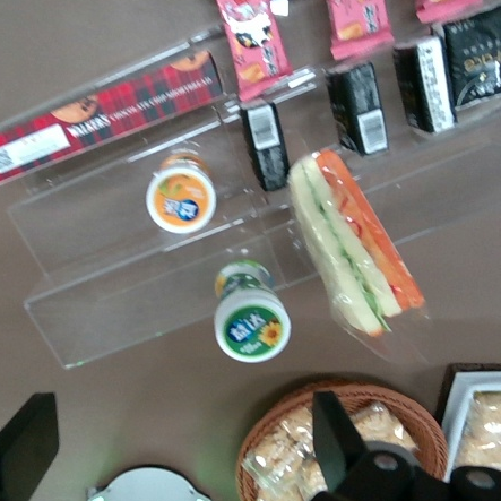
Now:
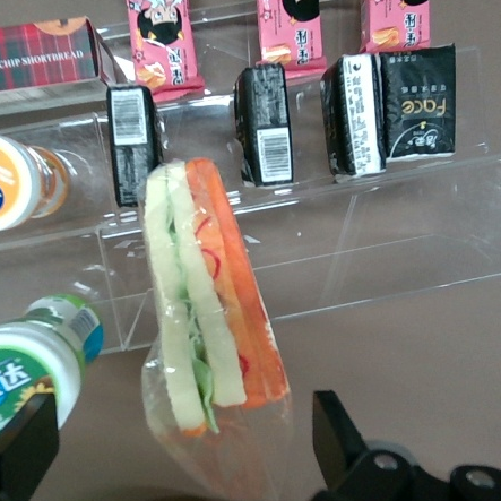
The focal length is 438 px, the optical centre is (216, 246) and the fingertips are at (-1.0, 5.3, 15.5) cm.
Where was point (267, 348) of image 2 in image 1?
[405, 277]
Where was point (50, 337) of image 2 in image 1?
[266, 294]
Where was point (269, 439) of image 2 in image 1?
[416, 329]
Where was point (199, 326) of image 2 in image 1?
[360, 271]
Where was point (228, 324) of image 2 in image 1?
[378, 266]
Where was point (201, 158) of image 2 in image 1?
[326, 150]
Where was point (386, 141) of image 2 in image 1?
[453, 96]
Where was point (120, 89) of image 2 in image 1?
[254, 108]
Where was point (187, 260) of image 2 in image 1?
[339, 230]
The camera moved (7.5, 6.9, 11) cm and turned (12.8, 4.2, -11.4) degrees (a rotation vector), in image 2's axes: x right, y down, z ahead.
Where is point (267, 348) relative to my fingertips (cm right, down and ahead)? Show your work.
In image 1: (405, 277)
Lens distortion: small
With the camera's turn undone = (405, 277) rotated by (-12.8, -4.2, 11.4) degrees = (357, 411)
Shift in x = 357 - 267 = 90 px
Pixels from centre = 357 - 216 = 141 px
Depth = (focal length × move right - pixels from centre × move ahead) / shift = (438 × 7.5 - 141 × 11) / 90 = (3285 - 1551) / 90 = 1734 / 90 = 19.3 cm
Right of the camera = (x - centre x) × depth / focal length = (267 - 216) × 19.3 / 438 = 2.2 cm
Down from the camera = (y - centre y) × depth / focal length = (348 - 246) × 19.3 / 438 = 4.5 cm
Offset = (right, down, depth) - fingertips = (2.2, 4.5, 19.3) - (-1.0, 5.3, 15.5) = (3.2, -0.8, 3.8) cm
Is that point where the fingertips would close? no
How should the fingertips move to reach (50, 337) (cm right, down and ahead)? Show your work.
In image 1: (266, 294)
Lens distortion: small
With the camera's turn undone = (266, 294) rotated by (-12.8, -4.2, 11.4) degrees = (215, 403)
Shift in x = 215 - 50 = 165 px
Pixels from centre = 215 - 216 = -1 px
Depth = (focal length × move right - pixels from centre × move ahead) / shift = (438 × 7.5 - (-1) × 11) / 165 = (3285 - (-11)) / 165 = 3296 / 165 = 20.0 cm
Right of the camera = (x - centre x) × depth / focal length = (50 - 216) × 20.0 / 438 = -7.6 cm
Down from the camera = (y - centre y) × depth / focal length = (337 - 246) × 20.0 / 438 = 4.2 cm
Offset = (right, down, depth) - fingertips = (-7.6, 4.2, 20.0) - (-1.0, 5.3, 15.5) = (-6.6, -1.1, 4.5) cm
Is that point where the fingertips would close? no
